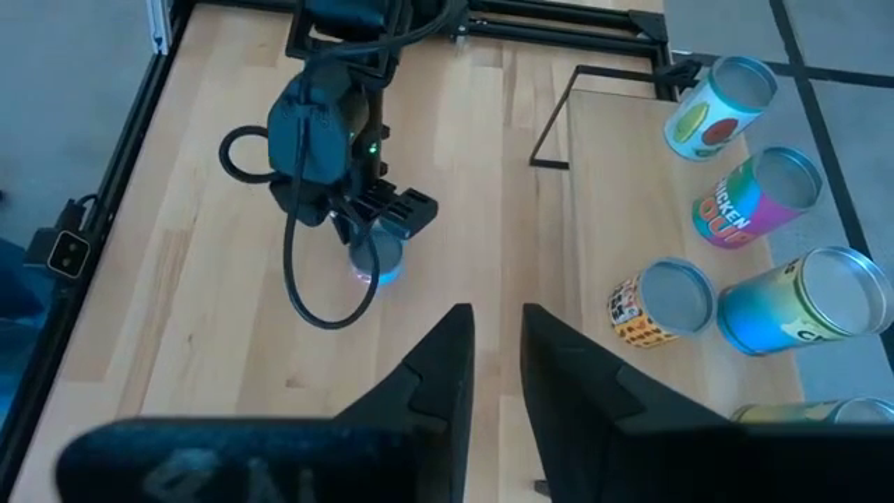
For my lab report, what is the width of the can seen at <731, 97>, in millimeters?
59
